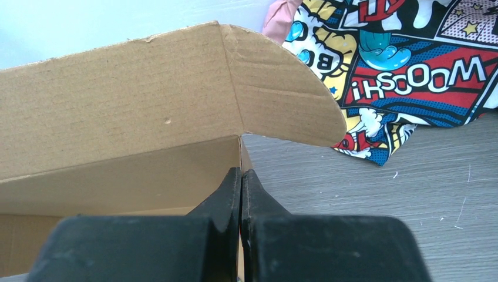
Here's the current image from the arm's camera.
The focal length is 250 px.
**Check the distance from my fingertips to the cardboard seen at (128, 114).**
68mm.

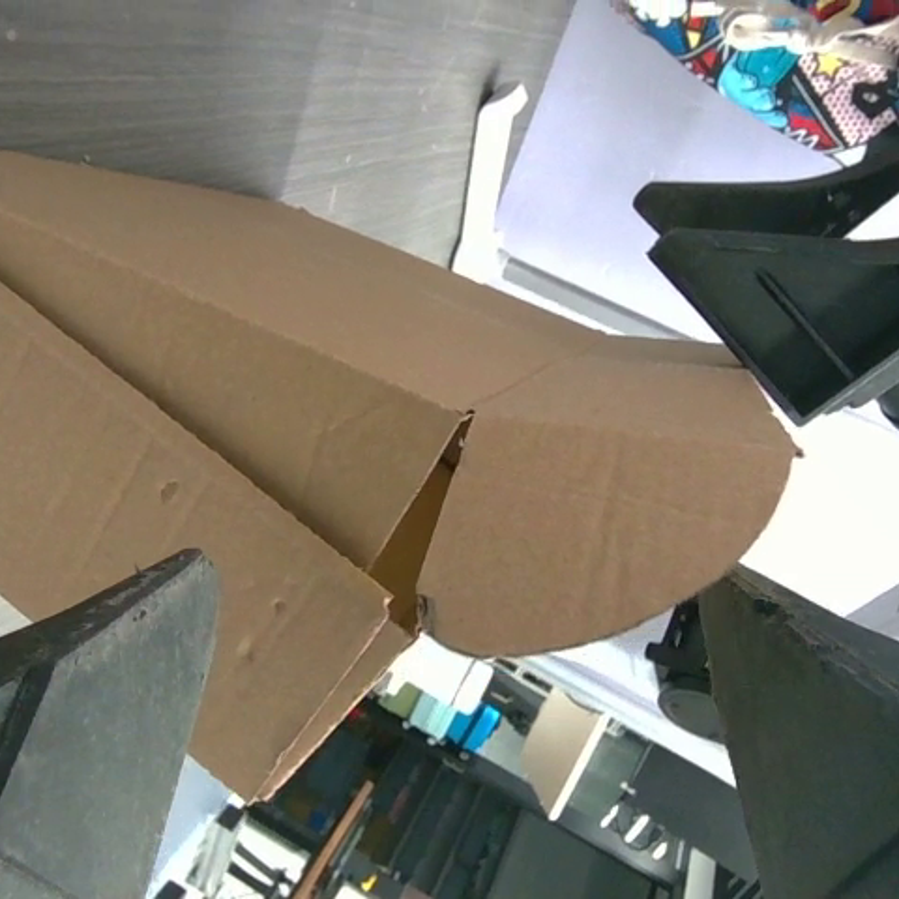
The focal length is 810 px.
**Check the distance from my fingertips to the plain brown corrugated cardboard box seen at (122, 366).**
81mm.

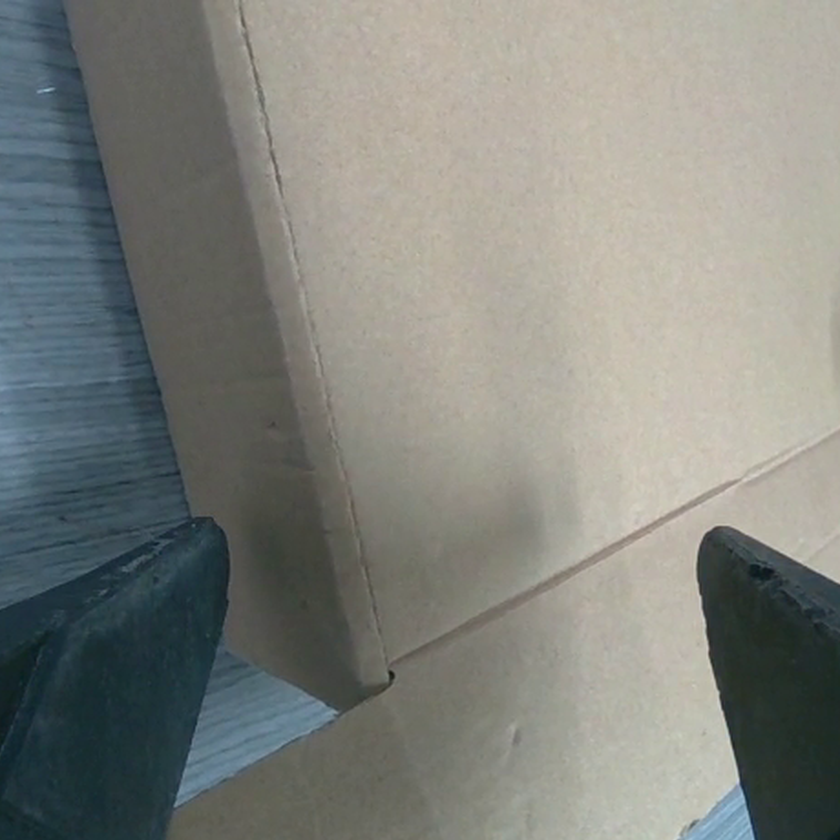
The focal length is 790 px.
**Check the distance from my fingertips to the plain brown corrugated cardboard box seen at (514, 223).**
64mm.

